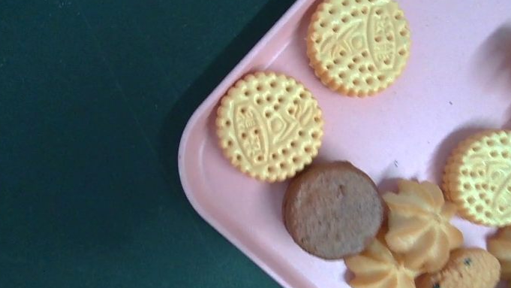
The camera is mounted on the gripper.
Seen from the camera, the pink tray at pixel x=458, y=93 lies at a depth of 6.3 in.
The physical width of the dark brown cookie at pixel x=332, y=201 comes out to 1.7 in.
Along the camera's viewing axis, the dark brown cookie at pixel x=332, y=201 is 5.6 in out.
